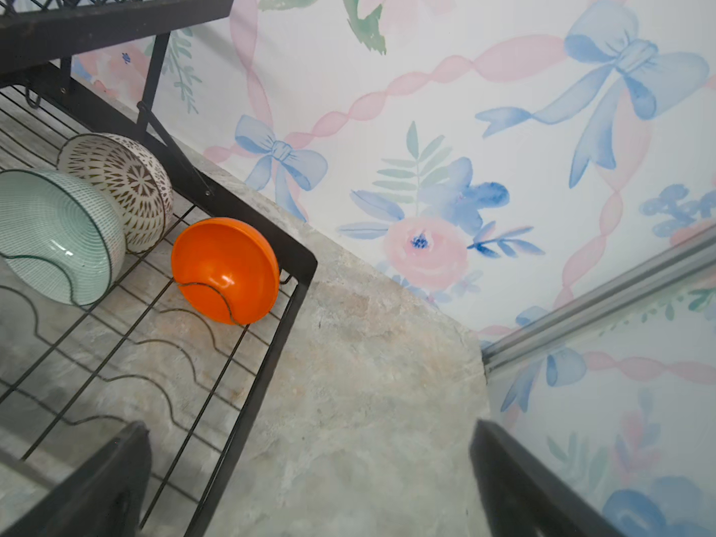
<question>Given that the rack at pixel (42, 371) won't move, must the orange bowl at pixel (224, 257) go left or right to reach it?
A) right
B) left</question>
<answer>B)</answer>
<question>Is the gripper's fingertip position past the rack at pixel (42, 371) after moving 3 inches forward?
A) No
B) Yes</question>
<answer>A)</answer>
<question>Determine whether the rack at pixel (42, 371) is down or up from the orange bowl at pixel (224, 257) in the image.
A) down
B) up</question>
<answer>A)</answer>
